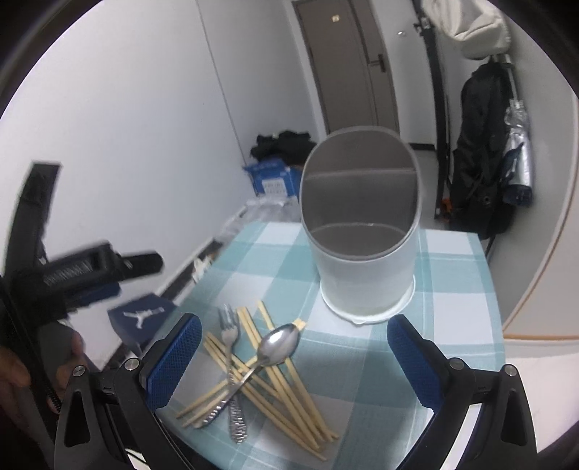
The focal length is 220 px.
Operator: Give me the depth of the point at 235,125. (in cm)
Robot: 121.6 centimeters
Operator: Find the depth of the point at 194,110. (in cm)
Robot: 93.0 centimeters
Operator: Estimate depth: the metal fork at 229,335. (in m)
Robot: 0.251 meters
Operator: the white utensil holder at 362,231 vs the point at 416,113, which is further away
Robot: the point at 416,113
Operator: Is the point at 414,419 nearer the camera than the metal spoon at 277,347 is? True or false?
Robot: true
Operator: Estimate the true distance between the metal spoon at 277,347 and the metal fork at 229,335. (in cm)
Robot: 7.6 centimeters
